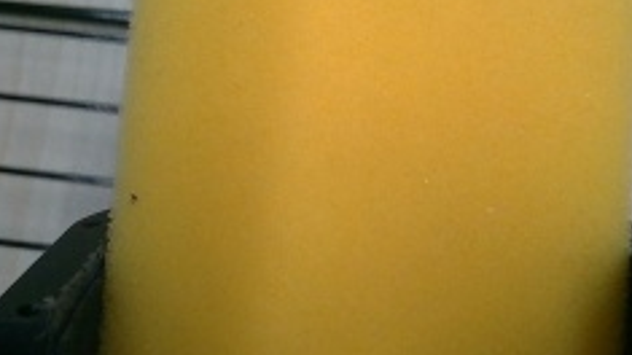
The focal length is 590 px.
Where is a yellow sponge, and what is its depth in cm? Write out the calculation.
Pixel: (367, 262)
Edges: (116, 195), (628, 232)
Size in the image = √((628 − 116)² + (232 − 195)²) = 513 px
Physical size ≈ 6.6 cm
Depth = focal length × physical size ÷ size in the image = 590 × 6.6 ÷ 513 = 7.6 cm
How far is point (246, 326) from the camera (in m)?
0.071
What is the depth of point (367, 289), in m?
0.071
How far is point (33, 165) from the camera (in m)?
0.172
